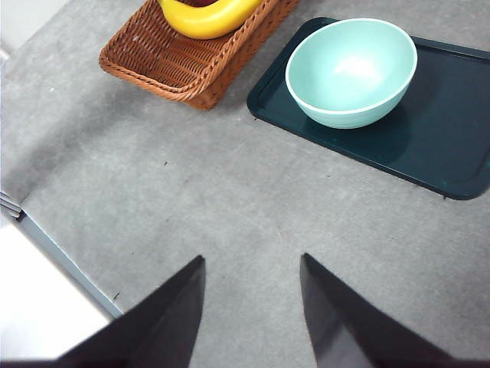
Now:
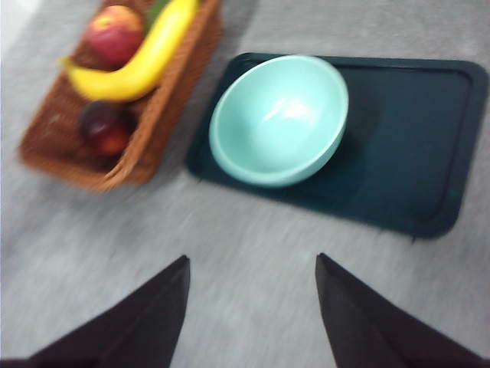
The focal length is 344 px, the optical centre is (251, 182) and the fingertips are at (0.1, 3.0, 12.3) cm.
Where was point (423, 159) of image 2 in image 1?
[469, 133]
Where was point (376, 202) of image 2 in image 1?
[418, 161]
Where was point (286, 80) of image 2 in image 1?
[360, 41]
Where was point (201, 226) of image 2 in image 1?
[251, 154]
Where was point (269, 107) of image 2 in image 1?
[339, 63]
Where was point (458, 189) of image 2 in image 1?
out of view
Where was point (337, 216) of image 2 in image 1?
[379, 167]
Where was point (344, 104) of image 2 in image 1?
[413, 66]
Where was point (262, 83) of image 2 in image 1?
[338, 38]
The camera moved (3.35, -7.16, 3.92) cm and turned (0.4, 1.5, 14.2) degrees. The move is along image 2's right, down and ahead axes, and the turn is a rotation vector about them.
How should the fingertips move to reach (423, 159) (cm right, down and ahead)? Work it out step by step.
Match in image 1: (469, 133)
Lens distortion: small
Corrected for the turn = (469, 133) rotated by (-0.4, -1.5, -14.2) degrees = (438, 86)
Parallax in y = 86 − 159 = -73 px
Pixels from centre = 86 − 182 = -96 px
Depth = (focal length × move down − pixels from centre × move ahead) / parallax = (344 × (-7.16) − (-96) × 3.92) / (-73) = (-2463.04 − (-376.32)) / (-73) = -2086.72 / (-73) = 28.6 cm
Right of the camera ≈ 14.1 cm
Down from the camera ≈ -2.0 cm
From the fingertips = (right, down, depth) − fingertips = (14.1, -2.0, 28.6) − (0.1, 3.0, 12.3) = (14.0, -5.0, 16.3) cm
Between the fingers? no
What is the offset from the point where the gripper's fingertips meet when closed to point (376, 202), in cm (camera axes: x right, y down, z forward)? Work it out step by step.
Match in image 1: (418, 161)
Lens distortion: small
Corrected for the turn = (418, 161) rotated by (-0.4, -1.5, -14.2) degrees = (397, 125)
Parallax in y = 125 − 202 = -77 px
Pixels from centre = 125 − 182 = -57 px
Depth = (focal length × move down − pixels from centre × move ahead) / parallax = (344 × (-7.16) − (-57) × 3.92) / (-77) = (-2463.04 − (-223.44)) / (-77) = -2239.6 / (-77) = 29.1 cm
Right of the camera = (x − centre x) × depth / focal length = (376 − 251) × 29.1 / 344 = 10.6 cm
Down from the camera = (y − centre y) × depth / focal length = (202 − 182) × 29.1 / 344 = 1.7 cm
From the fingertips = (right, down, depth) − fingertips = (10.6, 1.7, 29.1) − (0.1, 3.0, 12.3) = (10.5, -1.3, 16.8) cm
Between the fingers? no
